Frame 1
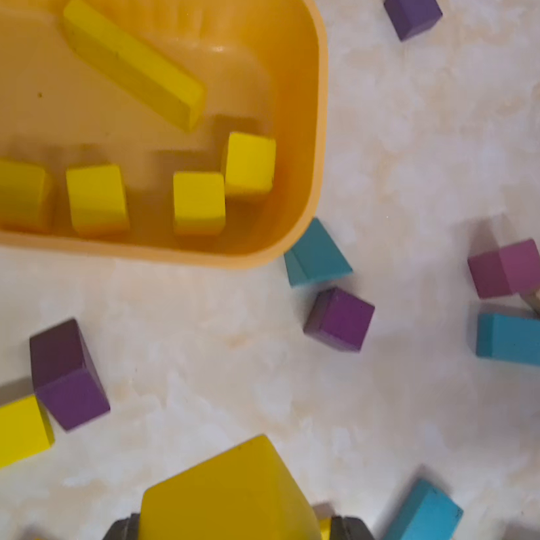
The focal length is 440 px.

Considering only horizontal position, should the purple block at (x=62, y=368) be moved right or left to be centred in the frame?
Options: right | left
right
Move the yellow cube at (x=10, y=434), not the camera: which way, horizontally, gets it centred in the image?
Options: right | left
right
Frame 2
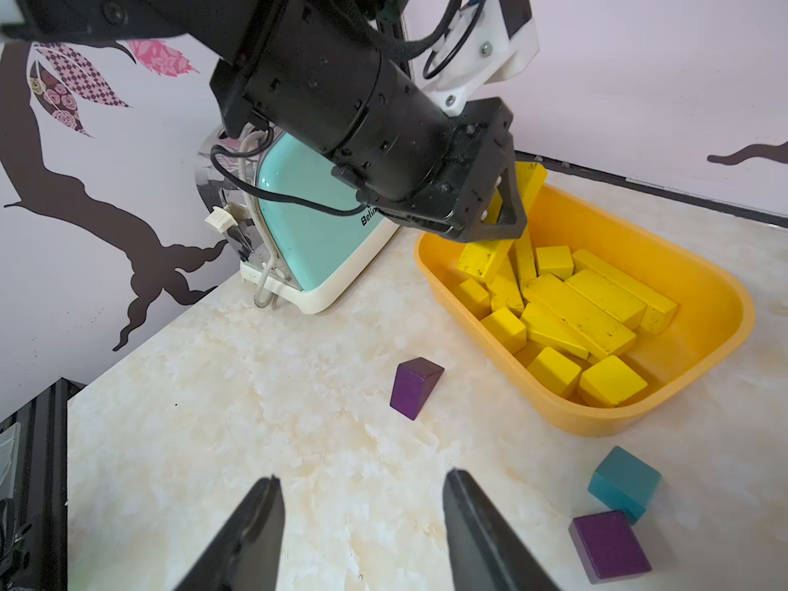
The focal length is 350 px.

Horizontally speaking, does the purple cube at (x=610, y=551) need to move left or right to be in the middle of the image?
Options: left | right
left
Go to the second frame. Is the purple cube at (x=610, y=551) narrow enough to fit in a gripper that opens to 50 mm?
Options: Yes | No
Yes
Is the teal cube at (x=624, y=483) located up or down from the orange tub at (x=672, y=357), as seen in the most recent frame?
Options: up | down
down
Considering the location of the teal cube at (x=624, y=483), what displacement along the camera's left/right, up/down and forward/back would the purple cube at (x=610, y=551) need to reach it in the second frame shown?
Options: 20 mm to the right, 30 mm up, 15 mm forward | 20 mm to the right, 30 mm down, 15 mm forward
20 mm to the right, 30 mm up, 15 mm forward
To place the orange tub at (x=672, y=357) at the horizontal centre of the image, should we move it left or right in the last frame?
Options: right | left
left
